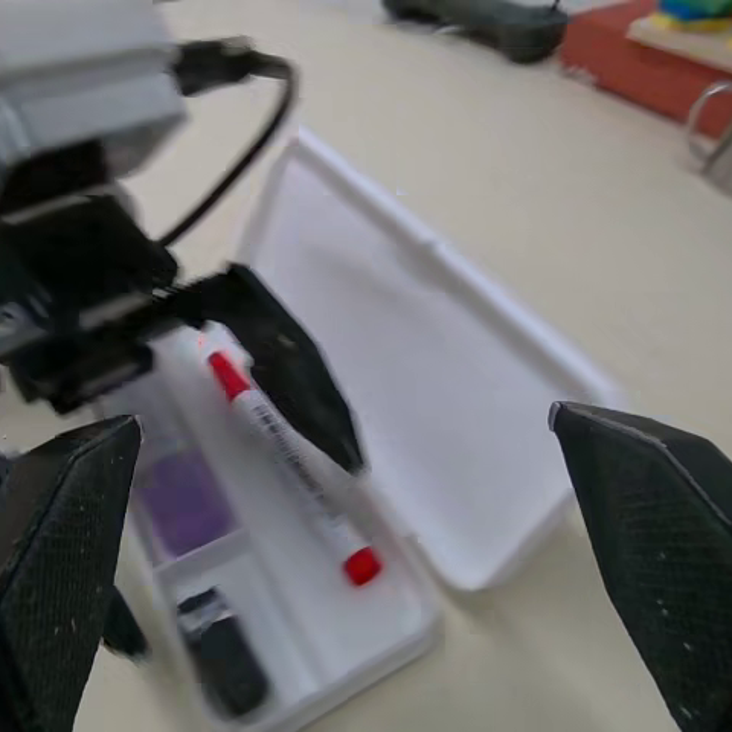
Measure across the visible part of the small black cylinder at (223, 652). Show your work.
True size ~ 1.8 cm
Edges: (197, 666), (246, 641)
Size in pixels = sqrt((246 - 197)**2 + (666 - 641)**2) = 55 px
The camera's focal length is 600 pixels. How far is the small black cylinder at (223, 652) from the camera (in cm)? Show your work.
Depth = focal length * true size / size in pixels = 600 * 1.8 / 55 = 19.6 cm
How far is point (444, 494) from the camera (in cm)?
21.4
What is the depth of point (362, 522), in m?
0.233
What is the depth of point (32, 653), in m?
0.062
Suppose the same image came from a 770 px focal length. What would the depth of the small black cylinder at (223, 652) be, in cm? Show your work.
Depth = focal length * true size / size in pixels = 770 * 1.8 / 55 = 25.2 cm
